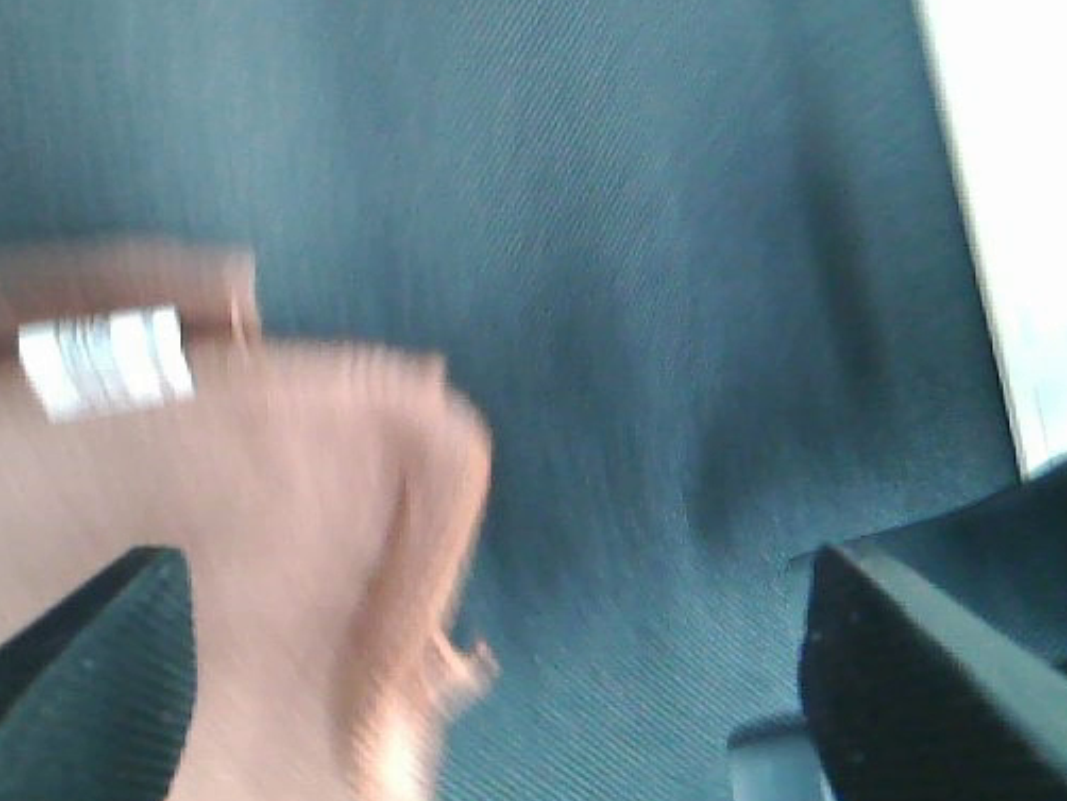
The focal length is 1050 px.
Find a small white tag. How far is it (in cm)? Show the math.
Pixel: (107, 360)
Opposite edges: (98, 317), (111, 409)
Size in pixels = √((111 - 98)² + (409 - 317)²) = 93 px
Actual size ≈ 1.8 cm
Distance from the camera = focal length × actual size / size in pixels = 1050 × 1.8 / 93 = 20.3 cm
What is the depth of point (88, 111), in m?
0.210
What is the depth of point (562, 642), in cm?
26.2
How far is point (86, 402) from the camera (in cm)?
20.4
